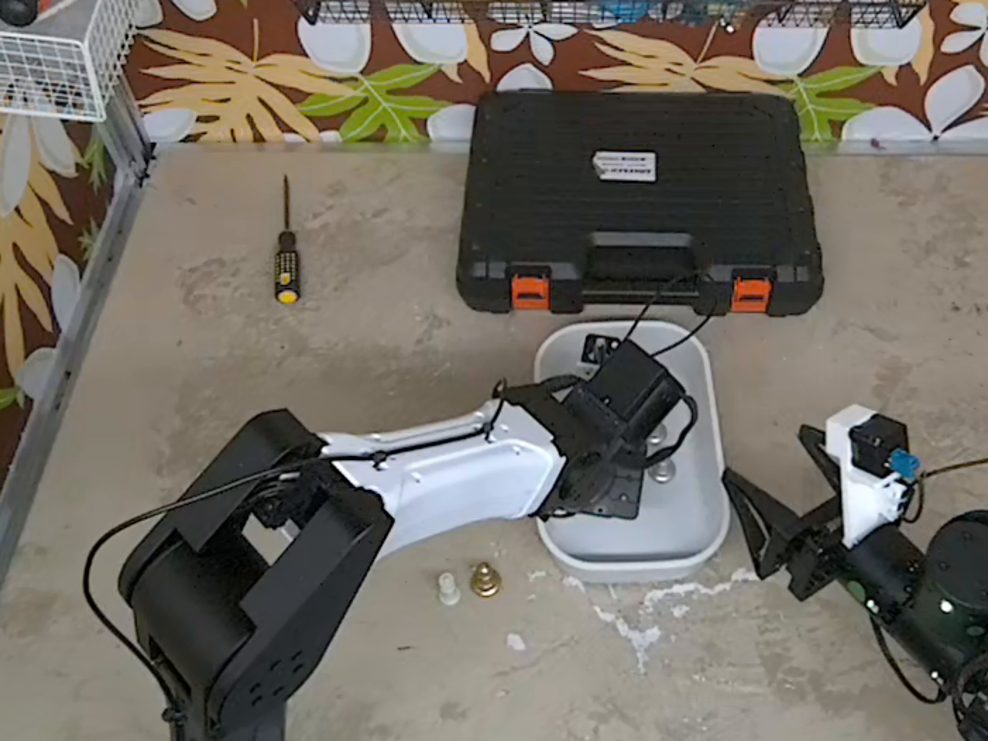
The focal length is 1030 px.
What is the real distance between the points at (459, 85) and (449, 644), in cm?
62.1
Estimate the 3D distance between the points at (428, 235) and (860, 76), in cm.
52.8
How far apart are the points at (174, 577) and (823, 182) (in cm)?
88.3
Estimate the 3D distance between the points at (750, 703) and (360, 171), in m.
0.713
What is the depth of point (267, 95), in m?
1.218
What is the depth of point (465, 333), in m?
1.069
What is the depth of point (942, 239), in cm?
114.8
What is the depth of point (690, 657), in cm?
86.4
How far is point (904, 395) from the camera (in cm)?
102.4
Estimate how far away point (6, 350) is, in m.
1.008
